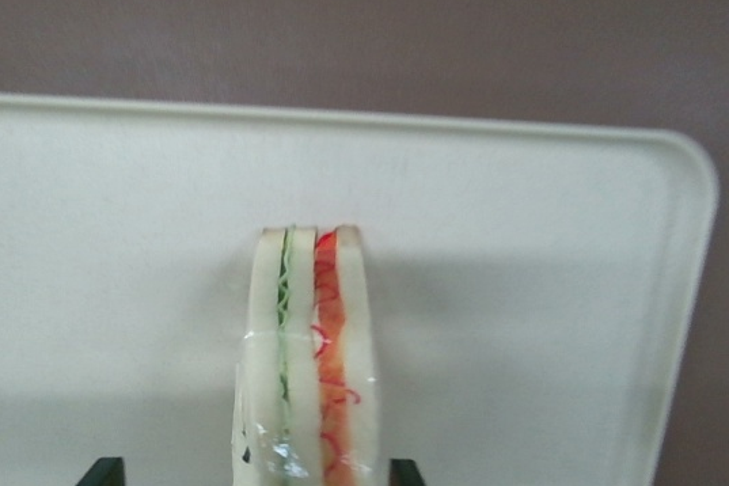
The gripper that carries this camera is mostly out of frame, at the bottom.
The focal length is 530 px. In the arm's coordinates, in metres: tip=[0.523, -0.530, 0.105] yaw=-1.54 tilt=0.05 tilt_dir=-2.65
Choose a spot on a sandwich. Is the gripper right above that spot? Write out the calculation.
Sandwich: pixel (311, 421)
Going straight down, the gripper lands at: (264, 431)
Gap right in the image ≈ 0.017 m
Gap up in the image ≈ 0.002 m
Image right, in the arm's axes = (cos(yaw), sin(yaw)) = (cos(-1.54), sin(-1.54)) = (0.031, -1.000)
Image up, in the arm's axes = (-sin(yaw), cos(yaw)) = (1.000, 0.031)
Move = gap right · image right + gap up · image up = 0.017 · (0.031, -1.000) + 0.002 · (1.000, 0.031) = (0.003, -0.017) m
Goal = tip + move = (0.523, -0.530) + (0.003, -0.017) = (0.526, -0.547) m
Length of the move = √(0.003² + (-0.017)²) = 0.017 m
Lined up (within 0.02 m)? 0.017 < 0.02, so yes
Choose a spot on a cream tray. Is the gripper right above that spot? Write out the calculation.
Cream tray: pixel (38, 243)
Going straight down, the gripper lands at: (264, 431)
Gap right in the image ≈ -0.107 m
Gap up in the image ≈ 0.062 m
Image right, in the arm's axes = (cos(yaw), sin(yaw)) = (cos(-1.54), sin(-1.54)) = (0.031, -1.000)
Image up, in the arm's axes = (-sin(yaw), cos(yaw)) = (1.000, 0.031)
Move = gap right · image right + gap up · image up = -0.107 · (0.031, -1.000) + 0.062 · (1.000, 0.031) = (0.059, 0.109) m
Goal = tip + move = (0.523, -0.530) + (0.059, 0.109) = (0.582, -0.421) m
Length of the move = √(0.059² + 0.109²) = 0.124 m
Lined up (within 0.02 m)? 0.124 ≥ 0.02, so no
